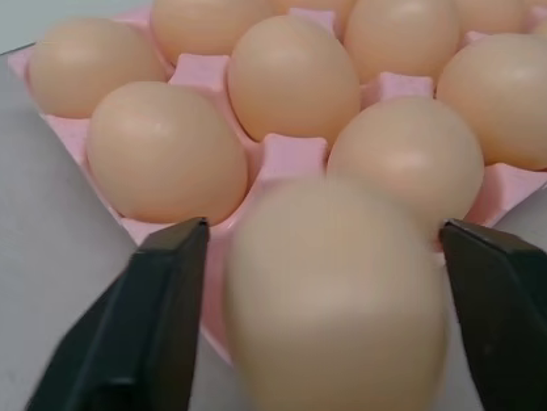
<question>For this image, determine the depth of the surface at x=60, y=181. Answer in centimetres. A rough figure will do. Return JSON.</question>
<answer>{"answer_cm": 17}</answer>
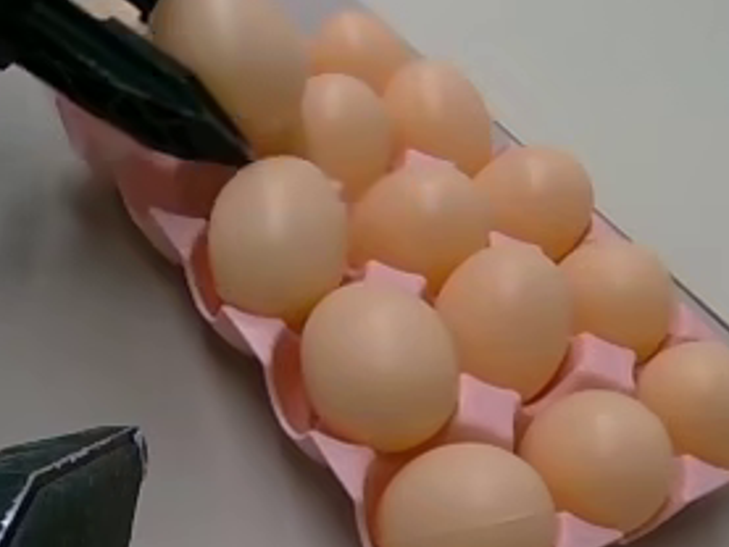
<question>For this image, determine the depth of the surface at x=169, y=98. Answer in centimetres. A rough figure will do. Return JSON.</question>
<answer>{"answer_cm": 29}</answer>
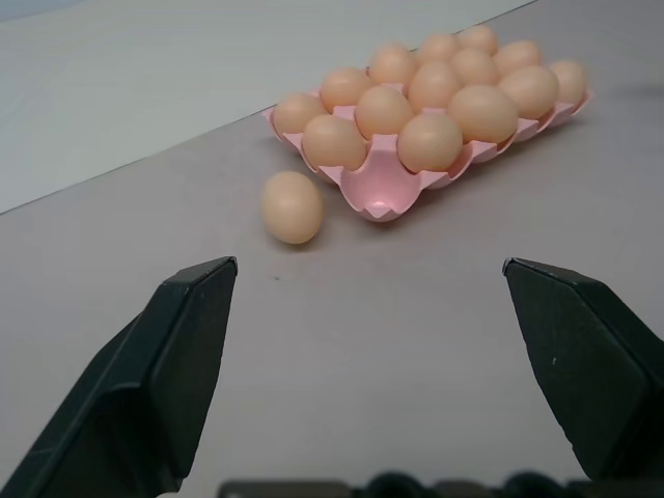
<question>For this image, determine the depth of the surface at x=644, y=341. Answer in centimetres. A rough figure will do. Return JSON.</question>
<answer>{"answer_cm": 6}</answer>
